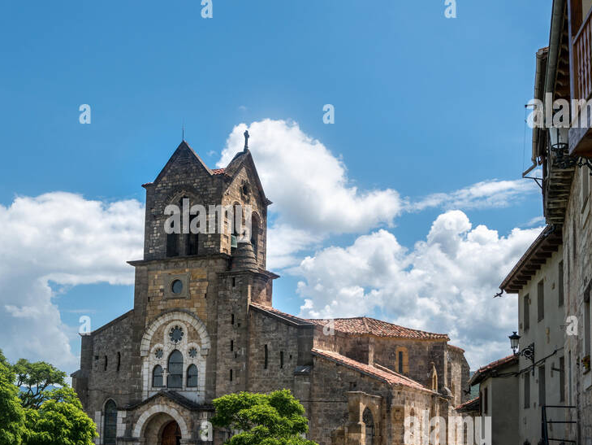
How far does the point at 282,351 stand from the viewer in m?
41.4

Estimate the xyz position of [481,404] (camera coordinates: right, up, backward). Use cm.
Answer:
(791, -786, -3399)

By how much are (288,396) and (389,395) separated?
10.8 meters

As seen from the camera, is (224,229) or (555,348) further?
(224,229)

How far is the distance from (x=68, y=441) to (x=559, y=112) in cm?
1858

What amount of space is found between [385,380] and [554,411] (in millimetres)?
17429

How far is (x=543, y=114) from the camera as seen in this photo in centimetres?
1838

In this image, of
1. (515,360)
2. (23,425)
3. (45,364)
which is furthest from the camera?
(45,364)

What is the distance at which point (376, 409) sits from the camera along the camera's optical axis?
38660 millimetres

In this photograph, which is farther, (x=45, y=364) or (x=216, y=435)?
(x=45, y=364)

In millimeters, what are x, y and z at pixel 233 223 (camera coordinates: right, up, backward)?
(-3837, -51, -46793)

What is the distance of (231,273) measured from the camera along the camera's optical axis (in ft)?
143

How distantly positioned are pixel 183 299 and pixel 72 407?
57.7 ft

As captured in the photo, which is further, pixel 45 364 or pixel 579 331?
pixel 45 364

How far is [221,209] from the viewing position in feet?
149

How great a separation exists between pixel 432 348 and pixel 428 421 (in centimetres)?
763

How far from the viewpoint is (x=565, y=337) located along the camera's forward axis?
2152 centimetres

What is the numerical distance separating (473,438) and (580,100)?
2452 cm

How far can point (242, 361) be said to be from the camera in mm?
42063

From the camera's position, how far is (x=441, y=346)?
52.2 m

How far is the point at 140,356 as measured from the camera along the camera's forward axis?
4403 centimetres

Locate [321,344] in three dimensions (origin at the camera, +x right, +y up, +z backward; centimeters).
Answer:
(155, -749, -4747)

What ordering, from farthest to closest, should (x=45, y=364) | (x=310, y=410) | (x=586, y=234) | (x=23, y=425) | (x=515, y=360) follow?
(x=45, y=364), (x=310, y=410), (x=515, y=360), (x=23, y=425), (x=586, y=234)
